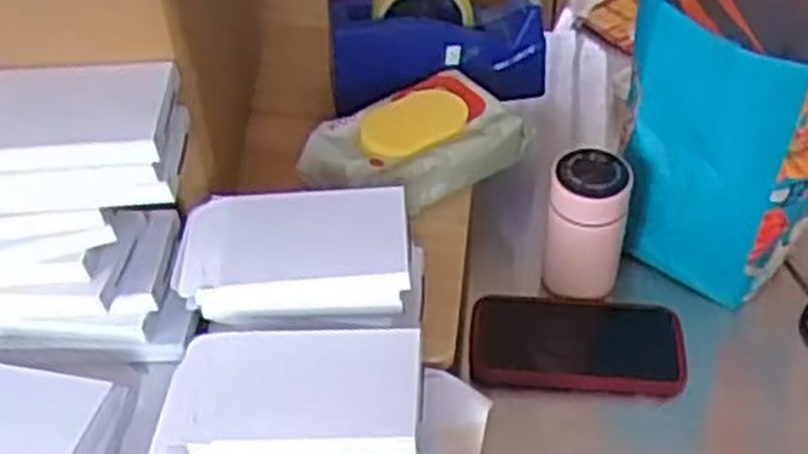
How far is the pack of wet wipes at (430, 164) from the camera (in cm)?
81.1
